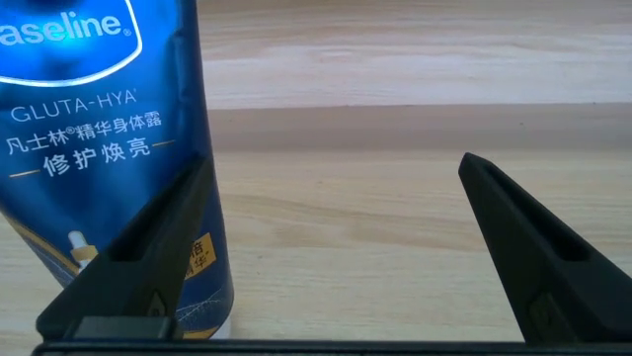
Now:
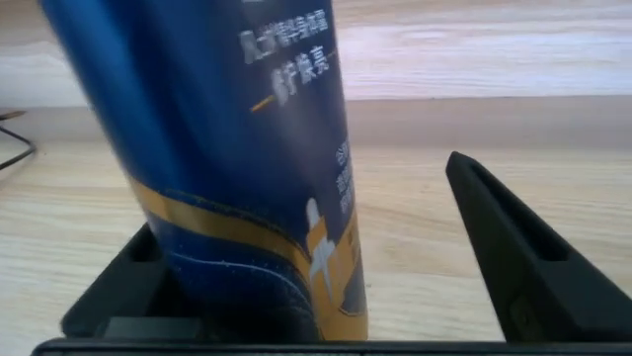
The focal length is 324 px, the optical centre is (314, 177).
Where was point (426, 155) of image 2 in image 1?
[323, 157]
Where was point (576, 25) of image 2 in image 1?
[450, 49]
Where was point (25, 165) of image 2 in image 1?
out of view
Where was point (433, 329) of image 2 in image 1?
[300, 283]
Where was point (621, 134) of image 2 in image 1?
[476, 137]
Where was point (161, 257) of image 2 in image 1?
on the gripper
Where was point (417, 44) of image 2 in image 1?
[329, 61]
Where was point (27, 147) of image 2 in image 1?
out of view
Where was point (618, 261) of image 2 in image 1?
[437, 230]
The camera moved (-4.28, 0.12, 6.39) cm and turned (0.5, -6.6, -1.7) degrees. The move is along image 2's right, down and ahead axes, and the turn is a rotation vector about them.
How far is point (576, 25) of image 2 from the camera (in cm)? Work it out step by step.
In image 1: (450, 49)
Lens distortion: small
Without the rotation = (450, 49) rotated by (-0.5, 6.6, 1.7) degrees = (500, 50)
Shift in x = 500 − 576 = -76 px
Pixels from centre = 500 − 314 = 186 px
Depth = (focal length × move right − pixels from centre × move ahead) ÷ shift = (324 × (-4.28) − 186 × 6.39) ÷ (-76) = (-1386.72 − 1188.54) ÷ (-76) = -2575.26 ÷ (-76) = 33.9 cm
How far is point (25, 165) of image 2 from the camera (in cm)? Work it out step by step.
In image 1: out of view, so can't triangulate
Estimated depth ≈ 36.3 cm
